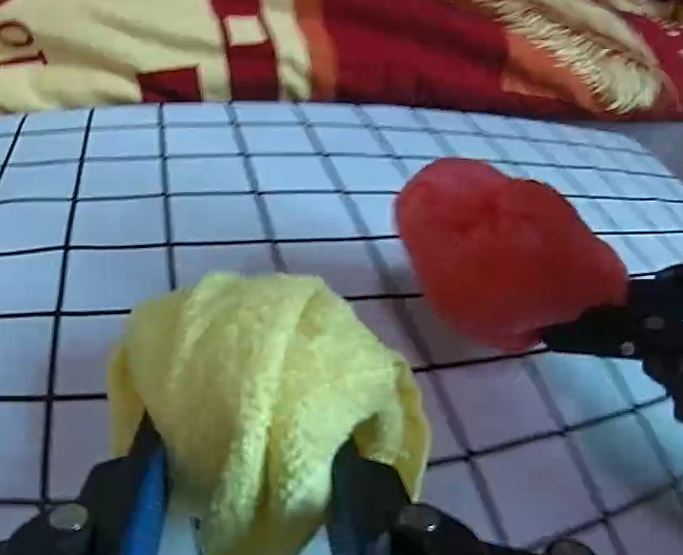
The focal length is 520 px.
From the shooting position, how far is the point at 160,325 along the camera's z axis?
0.110 metres

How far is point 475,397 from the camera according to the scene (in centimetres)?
19.0

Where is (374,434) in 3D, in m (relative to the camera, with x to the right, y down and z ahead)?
(0.007, 0.032, 0.103)

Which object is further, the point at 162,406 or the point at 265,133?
the point at 265,133

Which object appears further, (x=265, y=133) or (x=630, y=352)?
(x=265, y=133)

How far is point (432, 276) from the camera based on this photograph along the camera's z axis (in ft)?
0.567

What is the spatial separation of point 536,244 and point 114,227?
0.581 ft

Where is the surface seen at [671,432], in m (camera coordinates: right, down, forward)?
(0.153, 0.066, 0.192)

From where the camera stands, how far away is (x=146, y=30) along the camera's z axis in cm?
30.9

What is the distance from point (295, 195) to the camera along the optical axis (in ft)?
0.867

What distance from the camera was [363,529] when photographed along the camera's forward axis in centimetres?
7.8

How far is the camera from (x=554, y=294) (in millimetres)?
161

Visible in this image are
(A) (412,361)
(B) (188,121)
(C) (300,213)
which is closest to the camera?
(A) (412,361)

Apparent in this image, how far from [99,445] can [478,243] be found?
0.445ft

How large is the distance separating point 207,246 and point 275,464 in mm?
147

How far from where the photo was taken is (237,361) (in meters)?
0.097

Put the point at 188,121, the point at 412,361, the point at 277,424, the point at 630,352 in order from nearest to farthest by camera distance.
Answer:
the point at 277,424 < the point at 630,352 < the point at 412,361 < the point at 188,121

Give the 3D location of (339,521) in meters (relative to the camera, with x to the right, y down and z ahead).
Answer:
(0.001, 0.043, 0.085)

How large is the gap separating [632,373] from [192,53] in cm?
33.1

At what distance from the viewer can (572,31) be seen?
0.450 metres

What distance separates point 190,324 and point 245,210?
15.1 cm

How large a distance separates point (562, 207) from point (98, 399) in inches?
6.56

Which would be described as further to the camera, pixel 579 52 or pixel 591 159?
pixel 579 52
